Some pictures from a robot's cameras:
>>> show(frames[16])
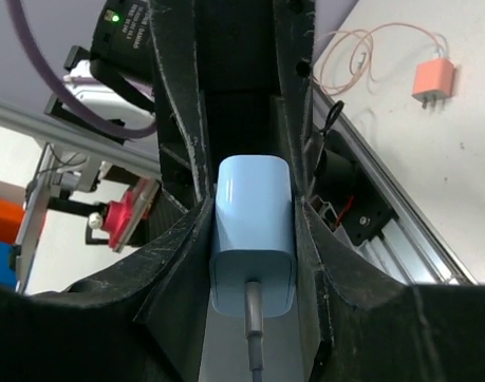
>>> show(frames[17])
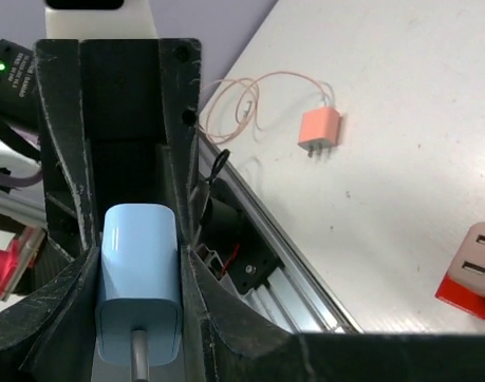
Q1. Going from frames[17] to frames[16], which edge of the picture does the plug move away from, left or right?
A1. left

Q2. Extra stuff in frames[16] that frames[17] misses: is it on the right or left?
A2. left

